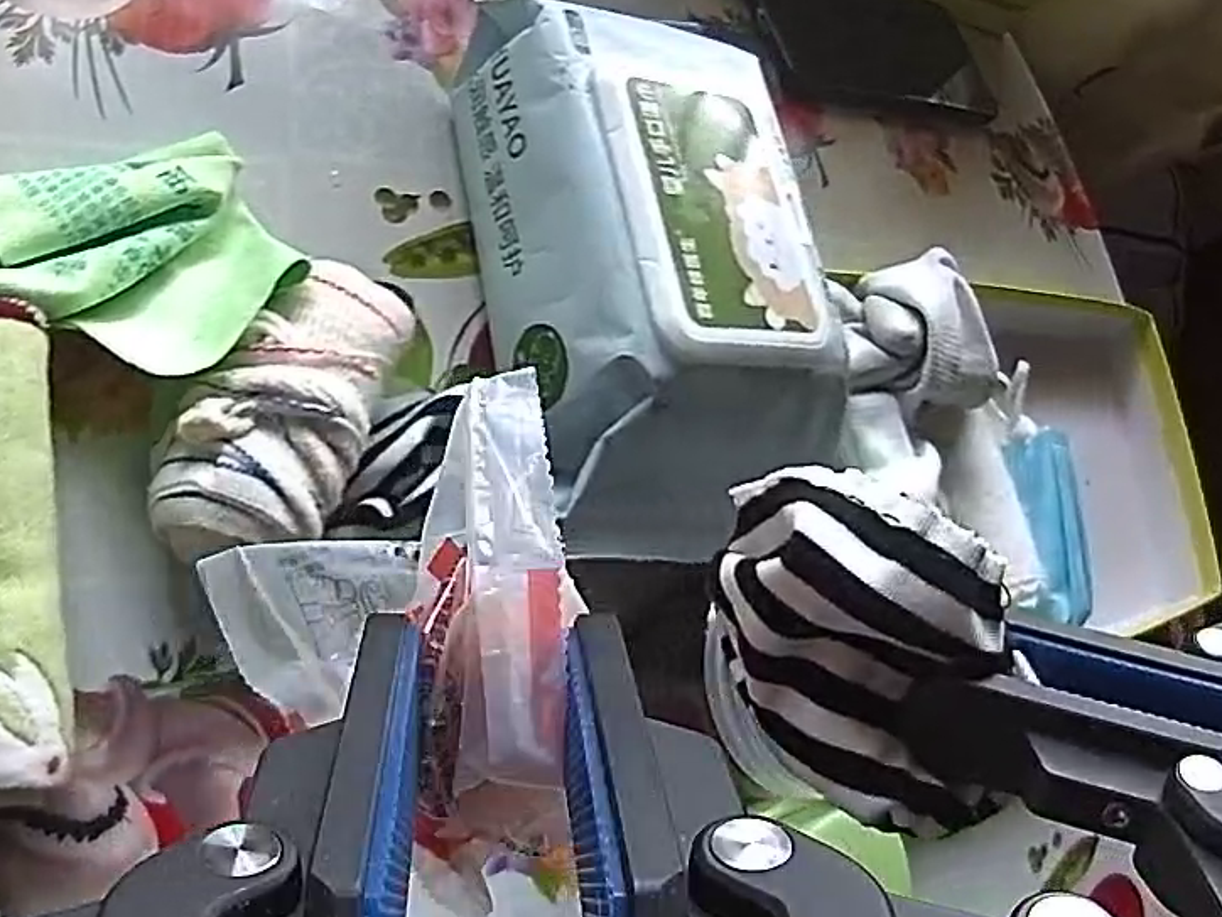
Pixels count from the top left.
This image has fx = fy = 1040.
Q: Reading the objects left to right like words in a sentence, does the black phone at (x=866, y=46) come before or after the pale sock at (x=255, y=458)?
A: after
Q: A hand sweeping in sideways from the left side of the frame would come level with which one first, the pale sock at (x=255, y=458) or the black phone?
A: the pale sock
Q: To focus on the black phone instead of the pale sock at (x=255, y=458), should a photographer set the lens nearer or farther?
A: farther
